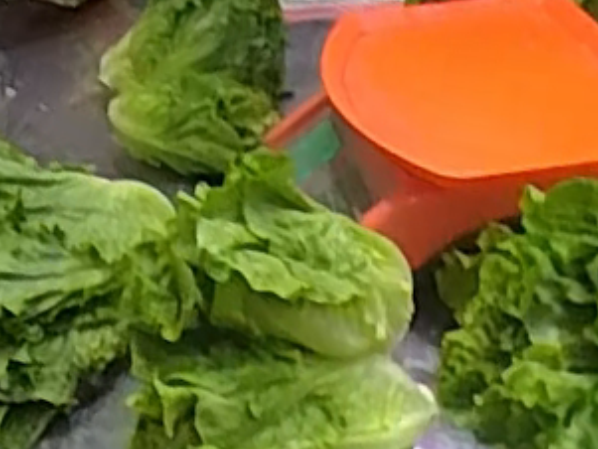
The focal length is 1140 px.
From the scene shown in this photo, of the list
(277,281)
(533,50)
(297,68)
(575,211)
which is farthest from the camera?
(297,68)

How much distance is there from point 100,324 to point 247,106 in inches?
12.25

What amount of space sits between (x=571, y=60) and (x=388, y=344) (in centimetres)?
39.5

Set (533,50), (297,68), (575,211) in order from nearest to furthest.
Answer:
(575,211) → (533,50) → (297,68)

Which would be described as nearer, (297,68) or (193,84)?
(193,84)

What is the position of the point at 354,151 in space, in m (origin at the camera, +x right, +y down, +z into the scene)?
(0.042, -0.055, 0.871)

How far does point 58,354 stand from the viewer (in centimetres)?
75.1

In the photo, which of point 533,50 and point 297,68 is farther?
point 297,68

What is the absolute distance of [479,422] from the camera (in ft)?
2.396

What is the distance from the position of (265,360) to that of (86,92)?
0.801m

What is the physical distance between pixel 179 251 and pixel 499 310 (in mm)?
212

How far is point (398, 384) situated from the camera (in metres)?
0.665

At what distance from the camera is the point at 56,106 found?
1386 millimetres

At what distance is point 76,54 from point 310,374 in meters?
0.807

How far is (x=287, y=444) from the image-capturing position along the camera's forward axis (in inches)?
24.88

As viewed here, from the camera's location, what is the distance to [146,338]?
0.642 metres

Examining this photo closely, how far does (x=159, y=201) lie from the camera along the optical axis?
32.06 inches

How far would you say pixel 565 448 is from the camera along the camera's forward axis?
64.2 cm

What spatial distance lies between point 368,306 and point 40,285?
0.236m

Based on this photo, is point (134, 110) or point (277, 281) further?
point (134, 110)

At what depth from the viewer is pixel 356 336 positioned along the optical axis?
2.139 ft

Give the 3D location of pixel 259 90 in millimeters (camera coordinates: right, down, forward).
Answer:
(-37, -124, 1057)

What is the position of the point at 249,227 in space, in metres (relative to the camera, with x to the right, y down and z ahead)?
(-0.028, 0.002, 0.633)
